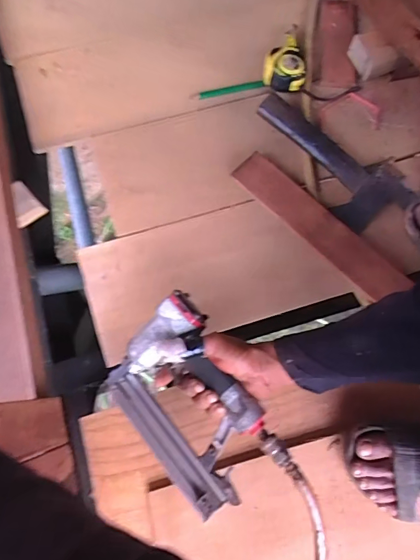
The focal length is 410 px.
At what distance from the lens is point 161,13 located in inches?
31.23

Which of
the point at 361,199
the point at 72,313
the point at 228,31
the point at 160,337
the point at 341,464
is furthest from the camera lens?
the point at 72,313

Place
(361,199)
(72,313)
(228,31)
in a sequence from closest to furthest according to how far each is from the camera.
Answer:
(361,199) < (228,31) < (72,313)

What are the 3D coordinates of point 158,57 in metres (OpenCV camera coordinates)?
(-0.098, -0.425, 0.767)

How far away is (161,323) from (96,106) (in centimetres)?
44.8

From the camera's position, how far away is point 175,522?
1.854 feet

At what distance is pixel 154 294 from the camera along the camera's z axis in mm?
644

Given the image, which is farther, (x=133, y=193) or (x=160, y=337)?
(x=133, y=193)

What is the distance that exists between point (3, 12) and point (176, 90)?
0.37 meters

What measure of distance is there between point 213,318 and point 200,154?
298 millimetres

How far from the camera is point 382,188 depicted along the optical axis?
65.9cm

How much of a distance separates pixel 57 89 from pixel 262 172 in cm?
39.8

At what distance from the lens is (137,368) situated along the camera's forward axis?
0.53 metres

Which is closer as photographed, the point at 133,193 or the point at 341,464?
the point at 341,464

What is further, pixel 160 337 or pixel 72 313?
pixel 72 313

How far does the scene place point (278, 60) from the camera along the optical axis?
68.4cm

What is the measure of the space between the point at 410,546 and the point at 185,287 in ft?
1.56

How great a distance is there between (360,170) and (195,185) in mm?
275

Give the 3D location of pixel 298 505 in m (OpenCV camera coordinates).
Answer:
(0.121, 0.306, 0.559)

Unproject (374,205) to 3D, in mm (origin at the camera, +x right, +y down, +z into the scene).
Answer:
(269, -122, 652)

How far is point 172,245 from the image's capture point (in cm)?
66.4

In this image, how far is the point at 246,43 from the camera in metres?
0.77

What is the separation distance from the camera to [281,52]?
691 millimetres
